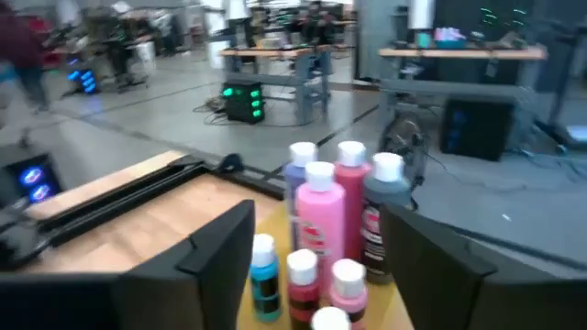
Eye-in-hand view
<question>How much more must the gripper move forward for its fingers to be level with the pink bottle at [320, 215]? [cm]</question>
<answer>Roughly 17.0cm.</answer>
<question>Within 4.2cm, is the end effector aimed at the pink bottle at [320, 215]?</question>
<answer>No.</answer>
